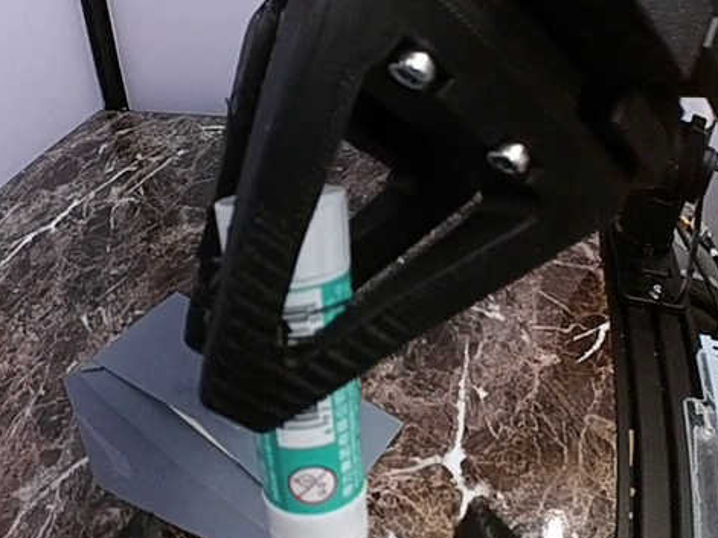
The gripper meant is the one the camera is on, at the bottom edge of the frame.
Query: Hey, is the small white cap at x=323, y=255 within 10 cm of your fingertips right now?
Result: yes
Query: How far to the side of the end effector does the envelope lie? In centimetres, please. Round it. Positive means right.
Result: -9
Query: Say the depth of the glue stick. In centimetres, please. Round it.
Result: 10
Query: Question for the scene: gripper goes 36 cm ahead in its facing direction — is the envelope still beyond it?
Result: no
